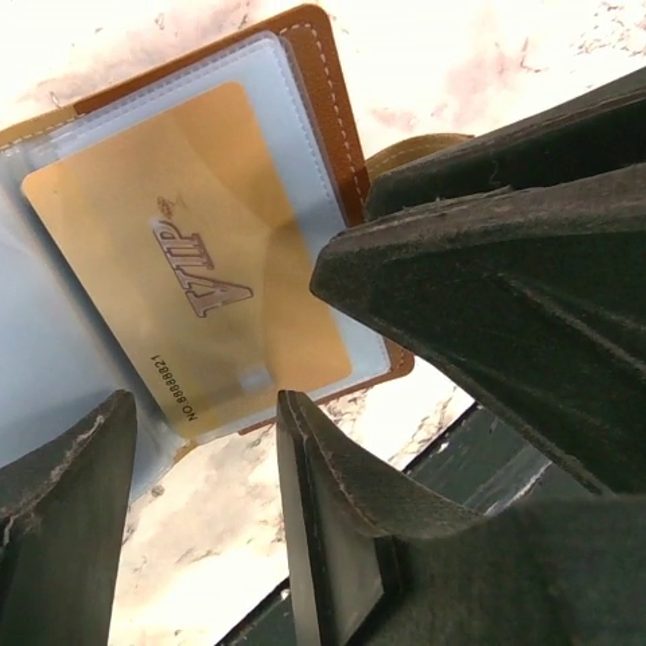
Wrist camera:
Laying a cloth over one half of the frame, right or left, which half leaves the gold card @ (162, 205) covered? Left.
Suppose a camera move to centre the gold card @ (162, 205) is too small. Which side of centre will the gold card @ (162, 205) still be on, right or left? Left.
